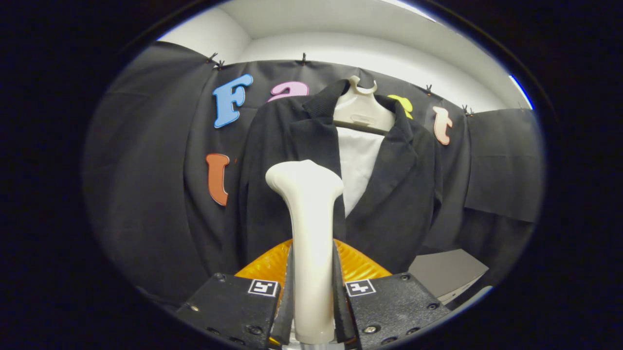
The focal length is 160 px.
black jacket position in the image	<389, 194>
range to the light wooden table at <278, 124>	not in this picture
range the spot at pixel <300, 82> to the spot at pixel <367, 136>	64.1 cm
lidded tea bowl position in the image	lidded tea bowl not visible
